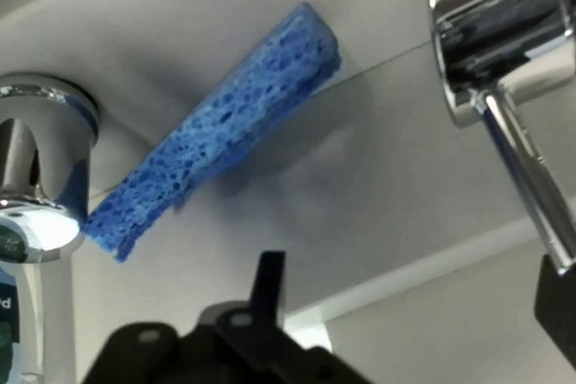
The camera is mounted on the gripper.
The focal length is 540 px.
Estimate the physical length of the blue sponge at (293, 61) from the picture. Roughly is fine.
4 inches
